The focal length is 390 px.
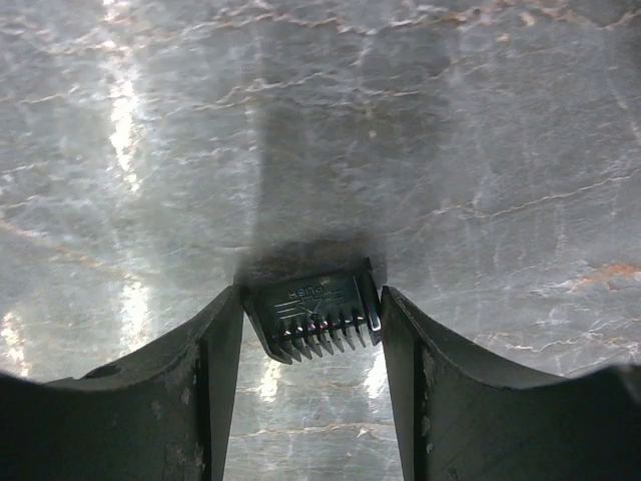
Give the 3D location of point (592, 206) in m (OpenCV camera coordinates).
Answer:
(0.099, -0.012, 0.140)

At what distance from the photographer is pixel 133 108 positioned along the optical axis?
0.11 metres

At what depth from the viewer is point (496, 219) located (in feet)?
0.46

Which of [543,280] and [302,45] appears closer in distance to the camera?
[302,45]

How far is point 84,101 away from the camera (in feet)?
0.36

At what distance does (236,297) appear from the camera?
13.4 centimetres

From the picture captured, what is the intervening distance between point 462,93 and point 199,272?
0.11 meters

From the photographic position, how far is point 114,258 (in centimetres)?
14.1

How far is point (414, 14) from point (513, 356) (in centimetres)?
15.4

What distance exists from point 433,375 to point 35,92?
12.9 cm

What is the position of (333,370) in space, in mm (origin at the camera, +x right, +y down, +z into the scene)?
(7, 60, 181)

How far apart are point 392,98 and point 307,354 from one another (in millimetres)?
101

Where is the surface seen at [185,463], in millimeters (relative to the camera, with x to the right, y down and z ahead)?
(-27, 46, 80)

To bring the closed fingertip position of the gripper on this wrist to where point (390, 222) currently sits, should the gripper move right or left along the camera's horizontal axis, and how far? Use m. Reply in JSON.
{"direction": "right", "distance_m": 0.027}

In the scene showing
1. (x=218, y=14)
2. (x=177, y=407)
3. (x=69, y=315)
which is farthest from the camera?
(x=69, y=315)

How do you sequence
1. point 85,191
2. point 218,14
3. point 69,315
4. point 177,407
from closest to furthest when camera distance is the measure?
1. point 177,407
2. point 218,14
3. point 85,191
4. point 69,315

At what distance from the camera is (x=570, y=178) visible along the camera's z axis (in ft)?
0.44

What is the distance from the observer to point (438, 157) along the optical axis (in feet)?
0.41

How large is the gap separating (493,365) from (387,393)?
0.417 ft

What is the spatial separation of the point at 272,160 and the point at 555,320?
0.14 metres

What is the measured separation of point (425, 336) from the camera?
96mm

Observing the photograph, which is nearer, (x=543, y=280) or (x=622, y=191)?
(x=622, y=191)

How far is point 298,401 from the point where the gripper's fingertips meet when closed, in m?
0.07

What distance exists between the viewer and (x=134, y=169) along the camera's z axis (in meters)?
0.12

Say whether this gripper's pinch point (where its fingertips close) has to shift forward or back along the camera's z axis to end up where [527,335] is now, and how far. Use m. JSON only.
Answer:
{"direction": "forward", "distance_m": 0.026}

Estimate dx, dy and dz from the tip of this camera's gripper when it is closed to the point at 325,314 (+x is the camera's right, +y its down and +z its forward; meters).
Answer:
(0.004, 0.007, 0.002)
